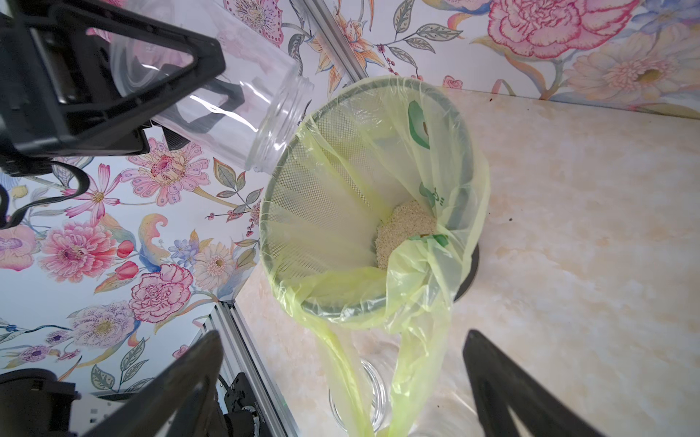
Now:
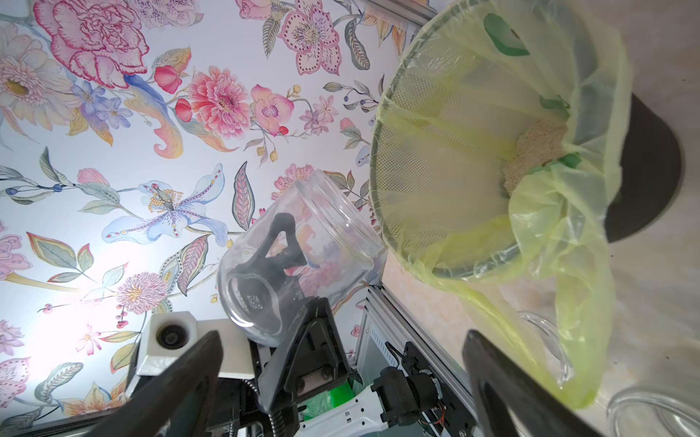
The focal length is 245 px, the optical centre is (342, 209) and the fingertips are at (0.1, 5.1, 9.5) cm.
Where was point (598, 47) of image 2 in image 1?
[475, 166]
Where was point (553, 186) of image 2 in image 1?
[426, 256]
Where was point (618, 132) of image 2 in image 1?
[477, 232]
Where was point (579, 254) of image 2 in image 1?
[425, 318]
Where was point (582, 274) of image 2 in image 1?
[423, 336]
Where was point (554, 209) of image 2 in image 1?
[420, 276]
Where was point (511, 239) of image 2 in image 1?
[381, 291]
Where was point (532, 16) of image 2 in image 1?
[442, 120]
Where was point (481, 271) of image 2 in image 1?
[347, 314]
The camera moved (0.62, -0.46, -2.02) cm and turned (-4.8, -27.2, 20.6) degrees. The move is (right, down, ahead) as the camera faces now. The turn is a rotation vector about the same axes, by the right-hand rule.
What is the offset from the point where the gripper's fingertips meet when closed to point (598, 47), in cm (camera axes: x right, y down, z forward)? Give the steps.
In image 1: (475, 166)
Lens distortion: small
With the camera's turn undone = (475, 166) rotated by (4.8, 27.2, -20.6) degrees = (657, 17)
Shift in x = 657 - 598 = 59 px
Pixels from centre = 657 - 342 = 315 px
Depth = (focal length * move right - pixels from centre * move ahead) / shift = (245 * 0.62 - 315 * (-2.02)) / 59 = (151.9 - (-636.3)) / 59 = 788.2 / 59 = 13.4 cm
Right of the camera ~ 14.1 cm
Down from the camera ~ -8.3 cm
Offset = (right, down, depth) - fingertips = (14.1, -8.3, 13.4) - (0.1, 5.1, 9.5) = (14.0, -13.4, 3.9) cm
Between the fingers? no
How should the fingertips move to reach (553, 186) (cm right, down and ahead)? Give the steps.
In image 1: (426, 256)
Lens distortion: small
With the camera's turn undone = (426, 256) rotated by (4.8, 27.2, -20.6) degrees = (606, 178)
Shift in x = 606 - 553 = 53 px
Pixels from centre = 606 - 342 = 264 px
Depth = (focal length * move right - pixels from centre * move ahead) / shift = (245 * 0.62 - 264 * (-2.02)) / 53 = (151.9 - (-533.28)) / 53 = 685.18 / 53 = 12.9 cm
Right of the camera = (x - centre x) * depth / focal length = (553 - 342) * 12.9 / 245 = 11.1 cm
Down from the camera = (y - centre y) * depth / focal length = (186 - 209) * 12.9 / 245 = -1.2 cm
Offset = (right, down, depth) - fingertips = (11.1, -1.2, 12.9) - (0.1, 5.1, 9.5) = (11.0, -6.3, 3.4) cm
Between the fingers? no
